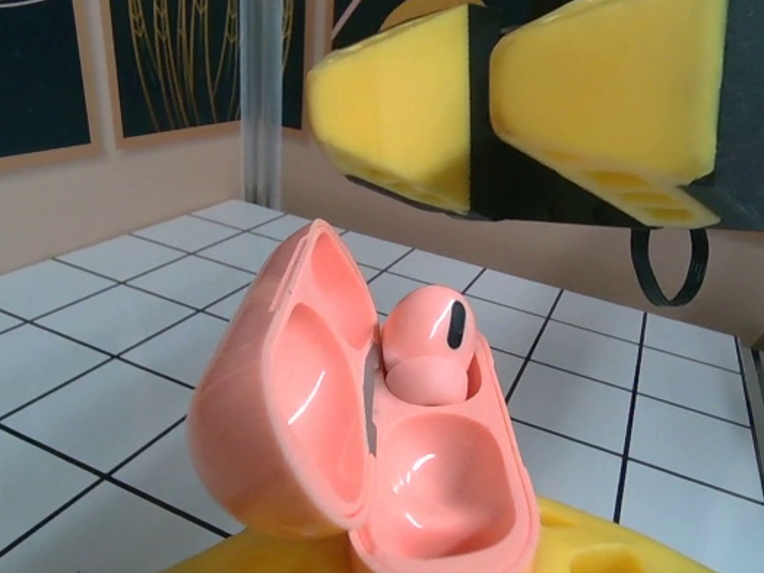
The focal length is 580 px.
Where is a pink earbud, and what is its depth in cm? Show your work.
Pixel: (427, 341)
Opposite edges: (428, 287), (428, 405)
Size in the image = 405 - 287 = 118 px
True size ≈ 1.9 cm
Distance from the camera = focal length * true size / size in the image = 580 * 1.9 / 118 = 9.3 cm
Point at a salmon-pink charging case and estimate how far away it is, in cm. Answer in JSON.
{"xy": [440, 512], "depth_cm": 7.1}
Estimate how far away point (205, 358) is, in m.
0.482
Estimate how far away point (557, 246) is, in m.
0.755
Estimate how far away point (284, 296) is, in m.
0.069
